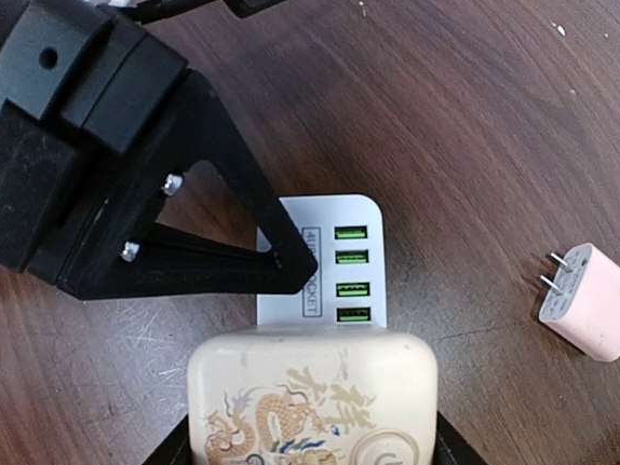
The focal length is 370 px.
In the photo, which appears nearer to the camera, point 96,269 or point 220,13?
point 96,269

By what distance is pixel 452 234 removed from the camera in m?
0.17

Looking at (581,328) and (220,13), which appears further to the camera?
(220,13)

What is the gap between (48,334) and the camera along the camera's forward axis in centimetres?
17.2

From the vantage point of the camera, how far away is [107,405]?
0.529ft

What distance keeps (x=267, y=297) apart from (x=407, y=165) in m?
0.09

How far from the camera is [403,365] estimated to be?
6.8cm

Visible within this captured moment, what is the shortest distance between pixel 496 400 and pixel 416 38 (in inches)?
7.97

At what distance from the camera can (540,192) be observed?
16.7 cm

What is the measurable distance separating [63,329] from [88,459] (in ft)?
0.26

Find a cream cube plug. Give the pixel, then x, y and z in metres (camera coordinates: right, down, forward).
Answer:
[310,407], at (0.000, 0.034, 0.066)

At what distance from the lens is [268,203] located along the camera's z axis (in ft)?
0.35

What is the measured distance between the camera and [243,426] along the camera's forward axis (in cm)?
6.6

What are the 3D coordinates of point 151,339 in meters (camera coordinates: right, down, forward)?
(-0.079, 0.054, 0.167)

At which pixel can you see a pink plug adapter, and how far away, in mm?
(592, 302), 128 mm

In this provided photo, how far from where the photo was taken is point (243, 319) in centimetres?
16.6

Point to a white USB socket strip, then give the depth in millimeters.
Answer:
(339, 260), 140 millimeters

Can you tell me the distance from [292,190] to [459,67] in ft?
0.40

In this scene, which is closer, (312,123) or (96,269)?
(96,269)

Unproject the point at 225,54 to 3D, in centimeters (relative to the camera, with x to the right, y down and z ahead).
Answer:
(-5.0, -10.7, 19.8)
